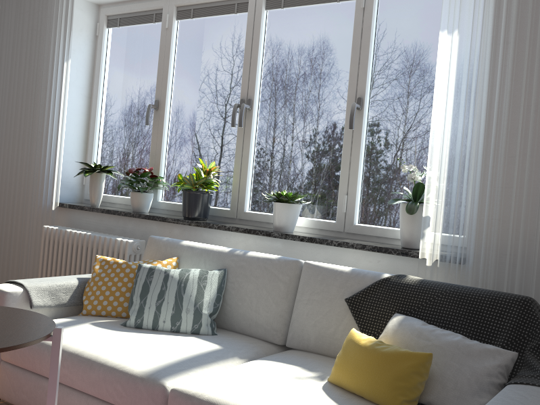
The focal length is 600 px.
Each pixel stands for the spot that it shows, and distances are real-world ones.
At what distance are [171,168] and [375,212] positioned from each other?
1.57 metres

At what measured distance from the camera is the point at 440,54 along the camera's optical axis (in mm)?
2733

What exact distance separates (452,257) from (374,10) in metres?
1.45

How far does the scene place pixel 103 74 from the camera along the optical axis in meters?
4.57

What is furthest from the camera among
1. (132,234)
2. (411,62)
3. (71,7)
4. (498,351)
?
(71,7)

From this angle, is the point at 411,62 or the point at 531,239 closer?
the point at 531,239

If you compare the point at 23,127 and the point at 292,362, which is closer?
the point at 292,362

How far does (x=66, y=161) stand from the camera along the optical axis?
4.48 metres

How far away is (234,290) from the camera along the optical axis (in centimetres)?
295

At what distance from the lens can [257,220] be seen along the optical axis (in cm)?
365

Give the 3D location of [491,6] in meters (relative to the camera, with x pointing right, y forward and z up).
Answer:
(0.97, 2.59, 0.86)

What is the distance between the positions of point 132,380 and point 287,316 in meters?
0.81

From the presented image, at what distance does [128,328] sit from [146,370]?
0.53 metres

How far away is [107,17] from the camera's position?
14.9 ft

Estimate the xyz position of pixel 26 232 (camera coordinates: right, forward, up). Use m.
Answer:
(-1.80, 4.51, -0.22)

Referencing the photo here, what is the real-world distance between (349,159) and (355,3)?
87 centimetres

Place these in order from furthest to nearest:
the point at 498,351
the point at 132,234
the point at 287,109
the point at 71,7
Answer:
the point at 71,7 → the point at 132,234 → the point at 287,109 → the point at 498,351

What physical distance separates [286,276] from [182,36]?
208 cm

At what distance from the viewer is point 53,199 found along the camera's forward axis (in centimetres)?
433

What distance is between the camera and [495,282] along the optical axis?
2.55 m

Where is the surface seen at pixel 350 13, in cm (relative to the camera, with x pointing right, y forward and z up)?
(46, 337, 107)

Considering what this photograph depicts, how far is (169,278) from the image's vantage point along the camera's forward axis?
9.51 feet
